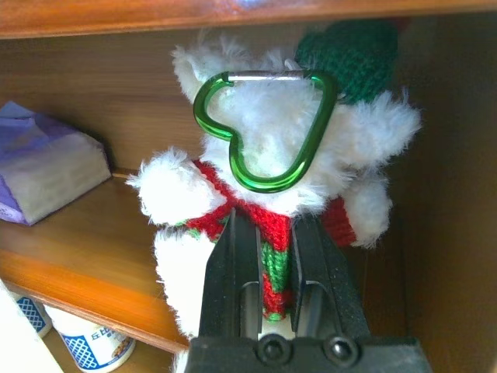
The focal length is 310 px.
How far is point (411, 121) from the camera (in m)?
0.087
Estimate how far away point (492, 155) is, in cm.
8.9
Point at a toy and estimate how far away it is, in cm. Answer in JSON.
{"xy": [189, 196], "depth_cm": 9.9}
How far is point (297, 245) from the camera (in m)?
0.082
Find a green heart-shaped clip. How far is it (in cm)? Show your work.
Location: (324, 81)
Opposite edges: (265, 71), (265, 192)
Apparent span = 192 - 71 = 121 px
Real span ≈ 3.5 cm
Depth = focal length × real span / apparent span = 310 × 3.5 / 121 = 9.0 cm
